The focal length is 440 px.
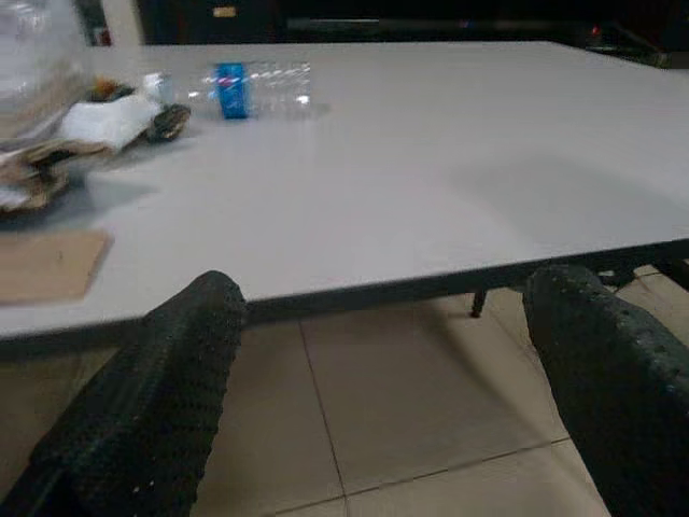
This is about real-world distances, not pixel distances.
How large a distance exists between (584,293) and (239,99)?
381mm

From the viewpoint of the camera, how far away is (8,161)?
23.5cm

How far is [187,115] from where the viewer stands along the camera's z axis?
0.376 m

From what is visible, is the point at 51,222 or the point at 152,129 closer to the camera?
the point at 51,222

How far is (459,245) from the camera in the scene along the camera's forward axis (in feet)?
0.816

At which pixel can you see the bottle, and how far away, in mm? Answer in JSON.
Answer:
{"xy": [253, 87], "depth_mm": 403}

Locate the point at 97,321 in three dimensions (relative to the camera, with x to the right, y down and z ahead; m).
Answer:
(-0.108, 0.027, 0.188)

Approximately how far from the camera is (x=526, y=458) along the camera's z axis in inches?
34.32

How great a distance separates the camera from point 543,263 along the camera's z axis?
23.9cm

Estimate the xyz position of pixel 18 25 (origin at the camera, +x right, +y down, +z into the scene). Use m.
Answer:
(-0.210, -0.149, 0.279)

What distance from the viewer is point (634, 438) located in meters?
0.064

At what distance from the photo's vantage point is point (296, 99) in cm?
41.9

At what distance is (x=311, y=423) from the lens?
36.73 inches

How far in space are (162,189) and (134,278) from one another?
3.93 inches

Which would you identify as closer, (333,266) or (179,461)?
(179,461)

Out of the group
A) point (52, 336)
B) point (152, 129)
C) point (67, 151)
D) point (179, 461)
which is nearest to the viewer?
point (179, 461)

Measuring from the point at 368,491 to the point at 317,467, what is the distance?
10.8 cm

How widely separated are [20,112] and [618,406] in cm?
36.1
